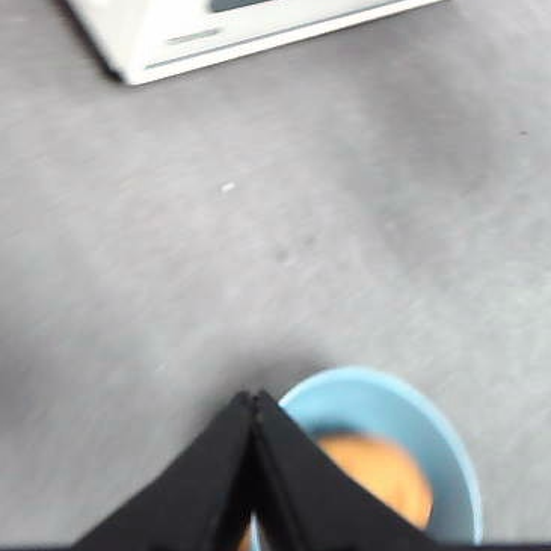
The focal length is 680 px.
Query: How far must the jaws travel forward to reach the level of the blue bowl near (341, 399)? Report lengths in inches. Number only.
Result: 8.1
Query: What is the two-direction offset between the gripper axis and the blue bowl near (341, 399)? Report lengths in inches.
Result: right by 1.8; down by 4.5
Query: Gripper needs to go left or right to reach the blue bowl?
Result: right
